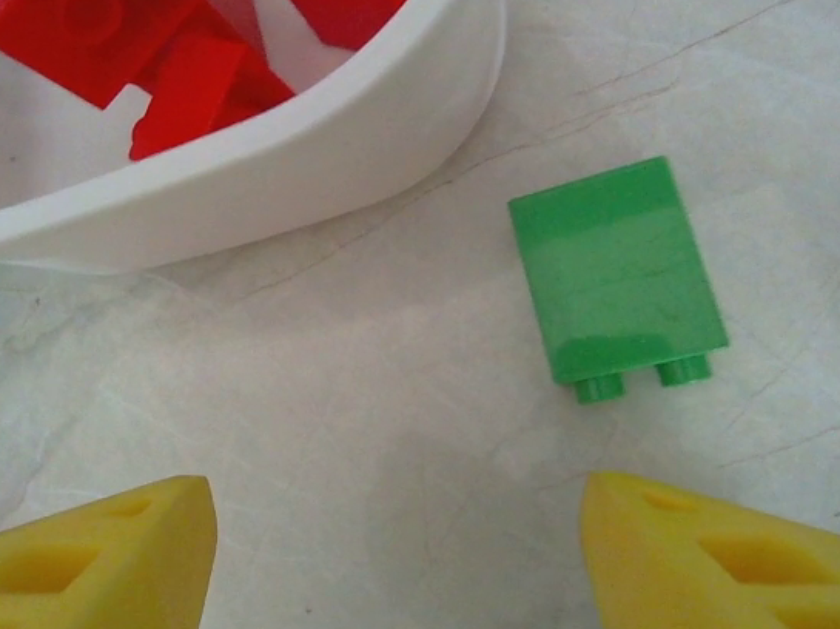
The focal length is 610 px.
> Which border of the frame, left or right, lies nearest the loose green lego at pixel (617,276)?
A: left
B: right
B
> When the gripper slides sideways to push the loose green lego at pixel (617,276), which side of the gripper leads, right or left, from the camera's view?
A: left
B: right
B
